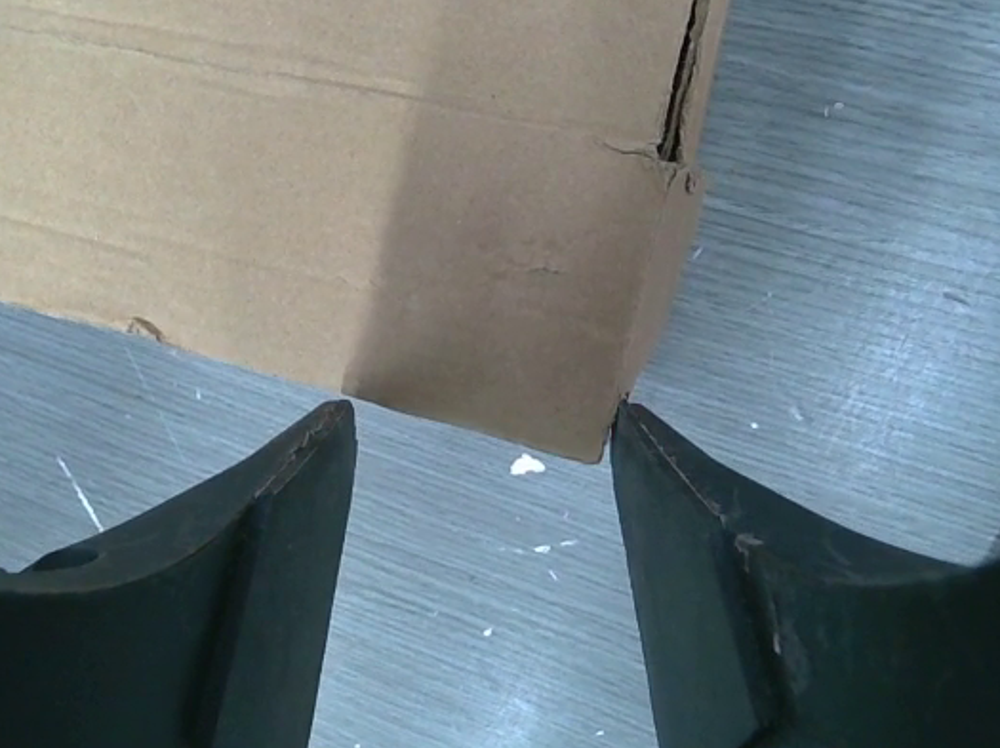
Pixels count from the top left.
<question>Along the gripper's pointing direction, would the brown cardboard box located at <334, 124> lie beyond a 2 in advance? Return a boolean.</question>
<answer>false</answer>
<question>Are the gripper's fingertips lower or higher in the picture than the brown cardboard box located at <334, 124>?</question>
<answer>lower</answer>
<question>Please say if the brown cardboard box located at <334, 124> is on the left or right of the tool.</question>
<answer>left</answer>
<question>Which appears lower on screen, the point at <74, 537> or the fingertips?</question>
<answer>the point at <74, 537></answer>
